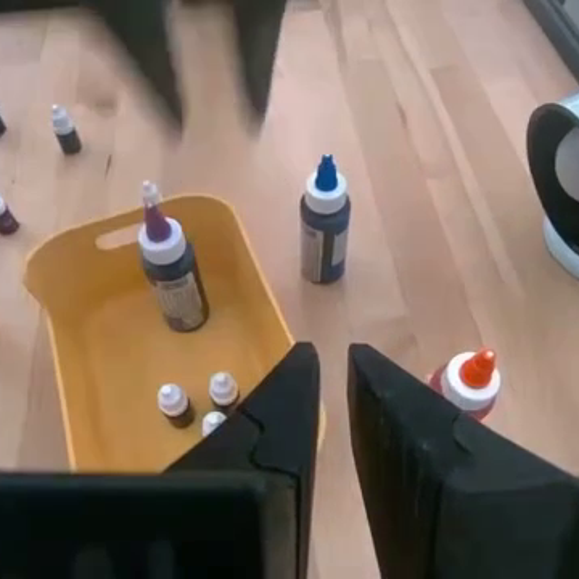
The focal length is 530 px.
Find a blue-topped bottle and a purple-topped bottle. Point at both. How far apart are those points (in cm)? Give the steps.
Blue-topped bottle: at (324, 222), depth ~ 35.4 cm
Purple-topped bottle: at (164, 266), depth ~ 32.5 cm
Difference across the image ~ 10.5 cm
Depth difference = 35.4 - 32.5 = 2.9 cm
Straight-line distance = sqrt(difference across the image**2 + depth difference**2) = sqrt(10.5**2 + 2.9**2) = 10.9 cm
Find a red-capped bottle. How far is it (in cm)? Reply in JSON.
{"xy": [465, 383], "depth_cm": 26.4}
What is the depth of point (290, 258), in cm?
42.9
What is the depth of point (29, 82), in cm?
56.8
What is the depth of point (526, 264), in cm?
41.8
